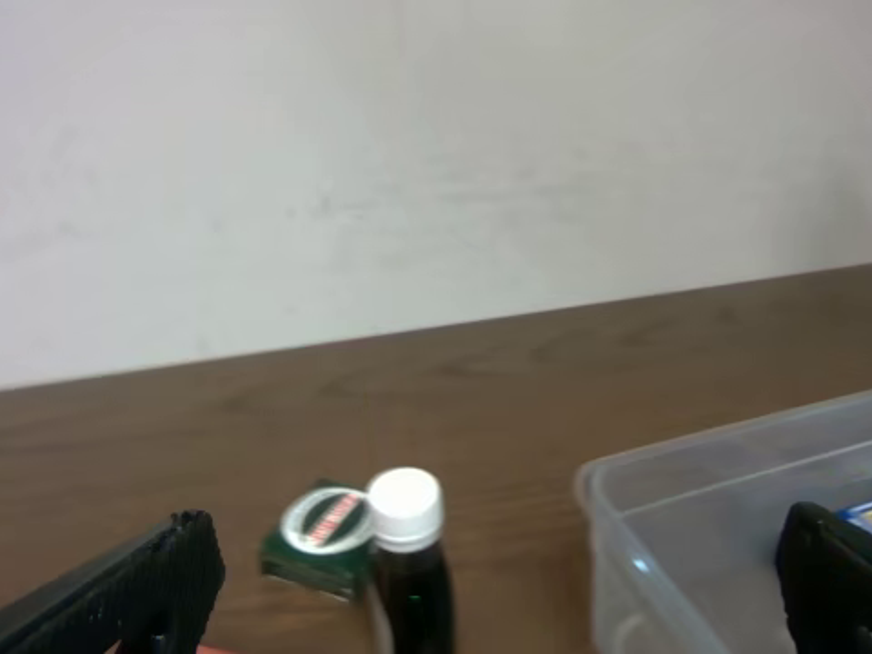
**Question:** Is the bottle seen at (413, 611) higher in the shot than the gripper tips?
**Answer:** no

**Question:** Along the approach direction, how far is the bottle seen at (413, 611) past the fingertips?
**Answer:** 9.5 cm

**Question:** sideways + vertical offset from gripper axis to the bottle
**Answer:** left by 2.9 cm / down by 13.9 cm

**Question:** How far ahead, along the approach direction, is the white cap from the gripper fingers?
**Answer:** 11.2 cm

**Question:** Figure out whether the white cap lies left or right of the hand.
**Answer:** left

